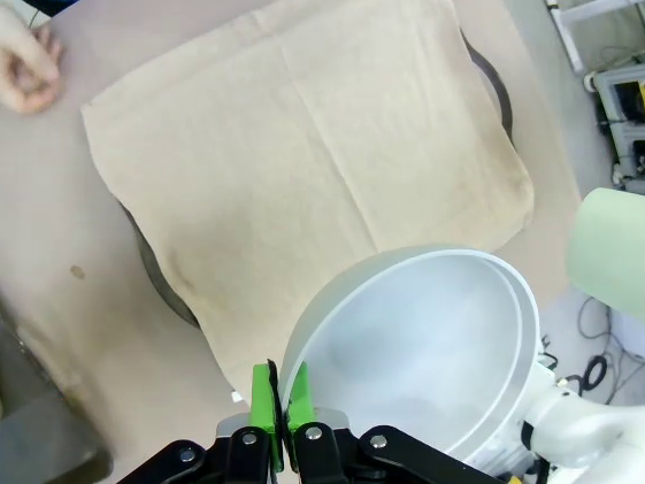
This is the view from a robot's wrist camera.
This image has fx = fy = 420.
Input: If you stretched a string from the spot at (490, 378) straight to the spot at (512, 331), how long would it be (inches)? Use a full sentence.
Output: Going straight from the spot at (490, 378) to the spot at (512, 331) covers 1.0 inches.
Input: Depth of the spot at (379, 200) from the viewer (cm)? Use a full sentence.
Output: Seen from the camera, the spot at (379, 200) lies at a depth of 42.6 centimeters.
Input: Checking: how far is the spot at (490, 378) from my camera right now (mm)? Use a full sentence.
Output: The spot at (490, 378) is at a depth of 169 millimeters.
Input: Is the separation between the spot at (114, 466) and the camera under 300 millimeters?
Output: no
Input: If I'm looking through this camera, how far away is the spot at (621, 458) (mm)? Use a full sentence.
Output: The depth of the spot at (621, 458) is 372 millimeters.
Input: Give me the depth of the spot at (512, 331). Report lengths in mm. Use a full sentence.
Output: From the lens, the spot at (512, 331) is about 161 millimeters away.
